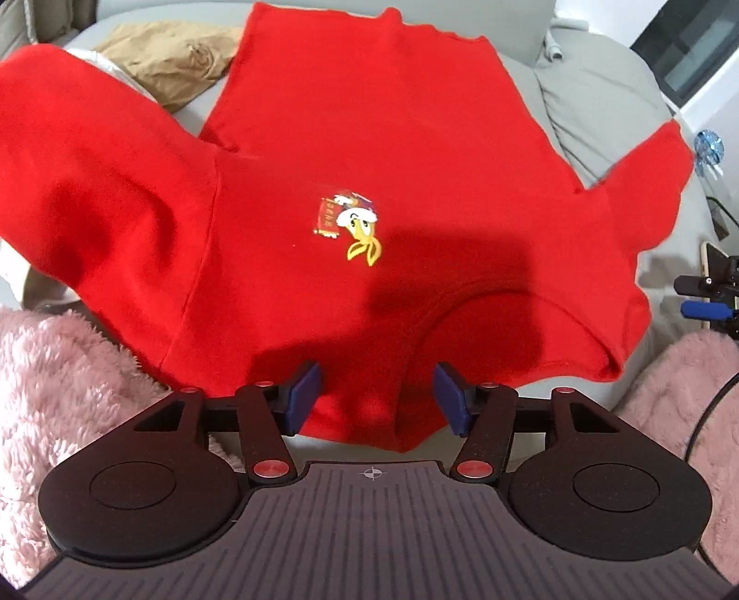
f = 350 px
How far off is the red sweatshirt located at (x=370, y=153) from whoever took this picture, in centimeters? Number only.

25.7

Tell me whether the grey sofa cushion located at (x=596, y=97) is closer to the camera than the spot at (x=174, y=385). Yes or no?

No

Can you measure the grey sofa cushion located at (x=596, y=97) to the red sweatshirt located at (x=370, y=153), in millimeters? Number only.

452

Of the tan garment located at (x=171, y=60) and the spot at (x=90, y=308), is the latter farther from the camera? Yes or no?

No

